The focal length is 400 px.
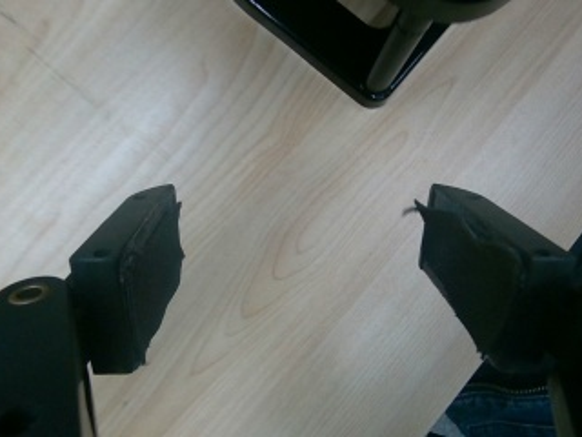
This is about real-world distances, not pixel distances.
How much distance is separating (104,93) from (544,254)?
26.1cm

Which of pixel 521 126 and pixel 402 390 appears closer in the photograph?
pixel 402 390

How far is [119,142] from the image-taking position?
0.819ft

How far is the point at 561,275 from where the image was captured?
7.0 cm

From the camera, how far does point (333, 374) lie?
0.242m

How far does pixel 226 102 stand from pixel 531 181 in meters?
0.206

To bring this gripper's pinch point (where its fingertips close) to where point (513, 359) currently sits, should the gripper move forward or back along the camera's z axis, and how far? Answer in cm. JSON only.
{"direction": "back", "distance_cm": 3.6}

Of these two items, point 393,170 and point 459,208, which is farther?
point 393,170

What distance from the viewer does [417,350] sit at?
24.7 cm

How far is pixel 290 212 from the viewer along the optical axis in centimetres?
25.2

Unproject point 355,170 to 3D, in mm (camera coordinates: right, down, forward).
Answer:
(41, -31, 257)

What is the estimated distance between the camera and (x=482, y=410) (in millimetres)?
367

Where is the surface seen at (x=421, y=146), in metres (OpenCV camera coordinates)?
(0.084, -0.047, 0.261)

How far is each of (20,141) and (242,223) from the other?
15.3 cm

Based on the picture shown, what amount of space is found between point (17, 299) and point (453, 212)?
0.091 metres

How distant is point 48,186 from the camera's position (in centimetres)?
24.4

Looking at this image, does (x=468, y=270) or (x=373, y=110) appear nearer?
(x=468, y=270)

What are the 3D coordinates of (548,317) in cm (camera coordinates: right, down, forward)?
(4.6, 1.8, 7.3)

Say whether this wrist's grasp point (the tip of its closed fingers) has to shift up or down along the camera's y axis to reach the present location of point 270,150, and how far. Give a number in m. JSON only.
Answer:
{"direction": "up", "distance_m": 0.046}

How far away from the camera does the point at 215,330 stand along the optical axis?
0.791ft

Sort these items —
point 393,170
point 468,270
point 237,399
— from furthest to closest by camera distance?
point 393,170, point 237,399, point 468,270

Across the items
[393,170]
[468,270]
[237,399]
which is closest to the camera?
[468,270]

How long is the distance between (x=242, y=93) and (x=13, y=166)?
0.154 m

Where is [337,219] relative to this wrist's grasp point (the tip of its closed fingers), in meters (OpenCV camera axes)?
(0.024, -0.001, 0.141)

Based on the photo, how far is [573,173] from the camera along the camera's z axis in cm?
26.4

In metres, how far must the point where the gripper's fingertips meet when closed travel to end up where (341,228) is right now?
0.143

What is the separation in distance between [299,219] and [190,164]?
78 mm
